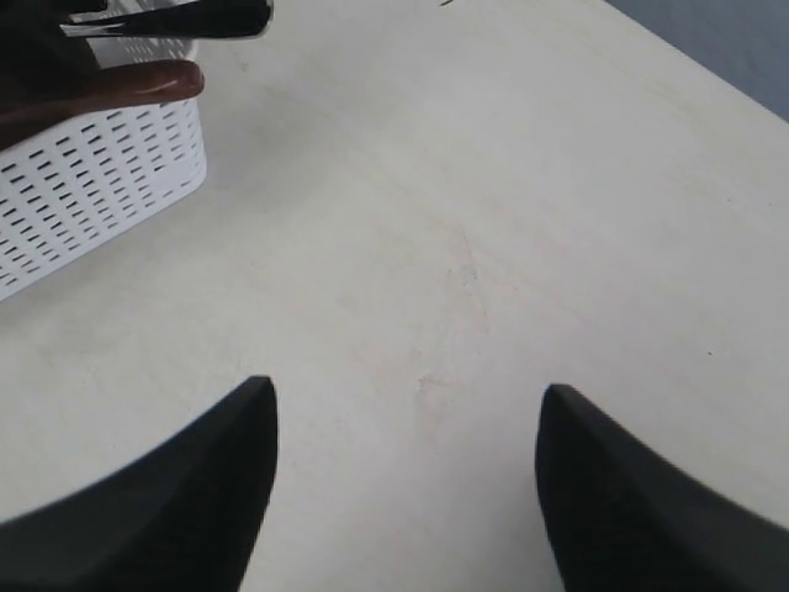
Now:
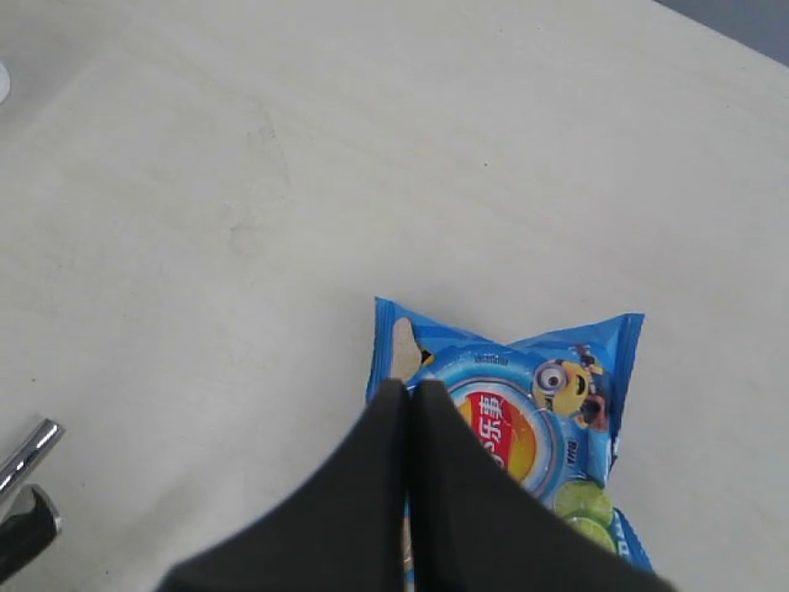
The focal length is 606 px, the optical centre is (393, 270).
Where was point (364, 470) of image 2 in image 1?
on the gripper
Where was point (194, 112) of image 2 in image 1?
[392, 237]
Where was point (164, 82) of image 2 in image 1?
[365, 198]
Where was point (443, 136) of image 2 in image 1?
[663, 310]
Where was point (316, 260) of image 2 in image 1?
[512, 437]
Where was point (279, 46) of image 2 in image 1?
[489, 177]
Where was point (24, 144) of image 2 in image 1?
[209, 244]
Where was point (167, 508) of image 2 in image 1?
out of view
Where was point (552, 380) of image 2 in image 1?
out of view
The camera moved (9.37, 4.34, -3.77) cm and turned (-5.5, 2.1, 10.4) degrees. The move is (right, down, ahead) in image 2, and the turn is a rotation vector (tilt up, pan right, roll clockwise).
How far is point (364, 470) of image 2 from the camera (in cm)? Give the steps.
In image 1: it moves with the camera, so can't triangulate
Estimated depth ≈ 8.1 cm
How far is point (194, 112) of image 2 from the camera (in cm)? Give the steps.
In image 1: (392, 237)
Lens distortion: small
With the camera's turn undone = (392, 237) rotated by (5.5, -2.1, -10.4) degrees = (358, 181)
Disparity in x = 358 - 194 = 164 px
Pixels from centre = 358 - 393 = -35 px
Depth = (focal length × move right - pixels from centre × move ahead) / disparity = (606 × 9.37 - (-35) × (-3.77)) / 164 = (5678.22 - 131.95) / 164 = 5546.27 / 164 = 33.8 cm
